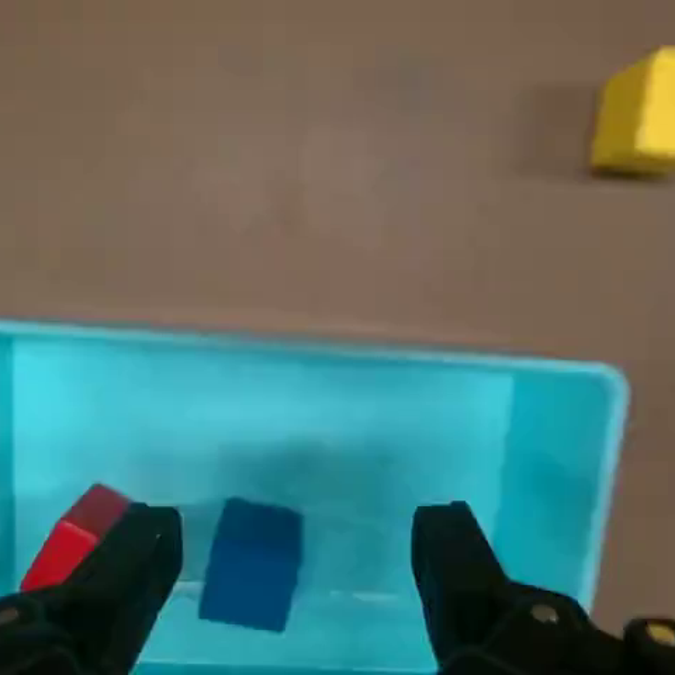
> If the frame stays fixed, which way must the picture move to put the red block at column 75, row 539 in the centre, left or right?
right
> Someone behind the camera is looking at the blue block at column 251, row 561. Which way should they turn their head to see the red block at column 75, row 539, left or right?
left
